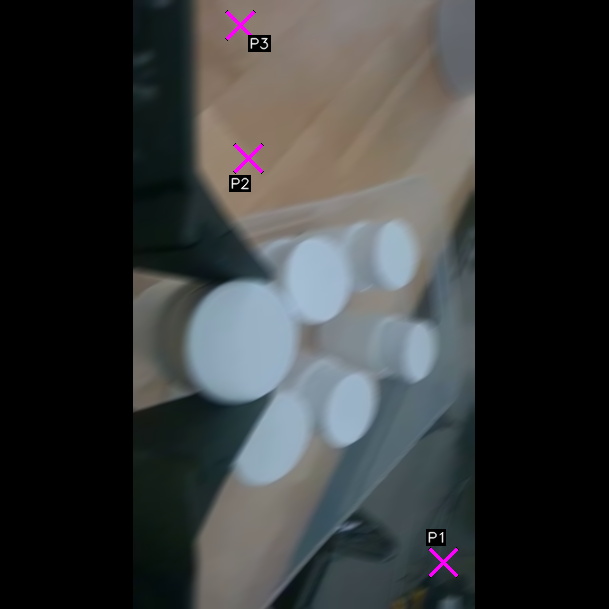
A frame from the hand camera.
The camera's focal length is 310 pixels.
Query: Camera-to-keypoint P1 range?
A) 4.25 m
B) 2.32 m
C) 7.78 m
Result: B) 2.32 m
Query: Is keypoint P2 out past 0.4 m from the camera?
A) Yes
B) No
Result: B) No
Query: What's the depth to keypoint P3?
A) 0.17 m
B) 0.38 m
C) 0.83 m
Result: A) 0.17 m
